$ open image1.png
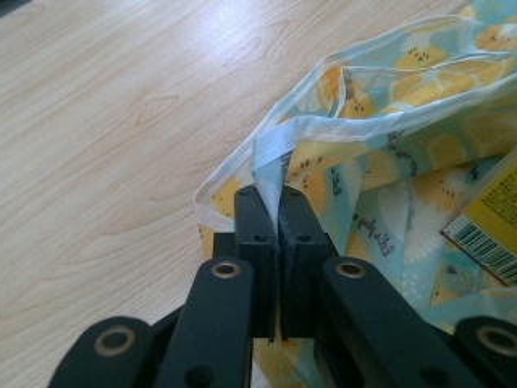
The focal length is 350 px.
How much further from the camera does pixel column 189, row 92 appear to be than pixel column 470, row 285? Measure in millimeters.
Pixel column 189, row 92 is farther by 65 millimeters.
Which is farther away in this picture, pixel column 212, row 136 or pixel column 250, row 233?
It's pixel column 212, row 136.
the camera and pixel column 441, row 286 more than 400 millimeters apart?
no
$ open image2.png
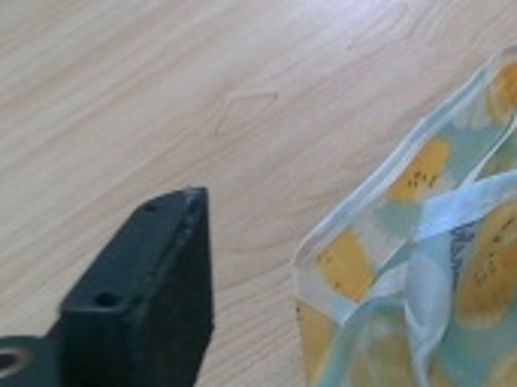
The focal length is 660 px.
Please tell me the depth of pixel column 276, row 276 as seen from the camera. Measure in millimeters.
Estimated at 230 millimeters.
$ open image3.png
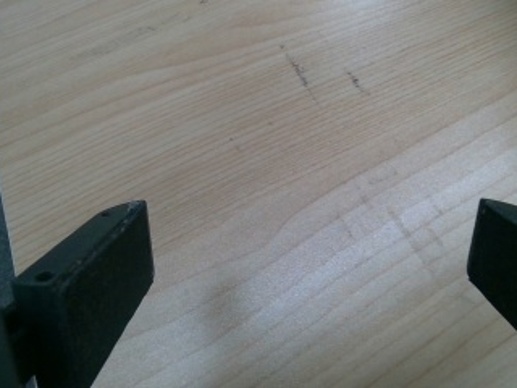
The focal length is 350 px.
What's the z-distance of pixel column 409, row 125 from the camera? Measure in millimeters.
It's roughly 149 millimeters from the lens.
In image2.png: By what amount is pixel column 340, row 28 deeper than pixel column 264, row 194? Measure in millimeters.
It's 39 millimeters farther away.
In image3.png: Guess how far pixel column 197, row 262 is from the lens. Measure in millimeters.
That's 138 millimeters.
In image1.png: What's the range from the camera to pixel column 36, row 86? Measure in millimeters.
It's 234 millimeters away.
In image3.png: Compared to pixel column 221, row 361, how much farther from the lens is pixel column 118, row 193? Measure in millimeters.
33 millimeters behind.
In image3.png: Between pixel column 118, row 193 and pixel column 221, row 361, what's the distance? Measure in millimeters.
About 83 millimeters, straight-line.
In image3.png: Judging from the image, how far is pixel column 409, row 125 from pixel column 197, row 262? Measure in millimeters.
roughly 106 millimeters
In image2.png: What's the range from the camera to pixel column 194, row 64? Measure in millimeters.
Estimated at 298 millimeters.
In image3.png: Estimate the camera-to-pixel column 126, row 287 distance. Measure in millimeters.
Depth: 81 millimeters.
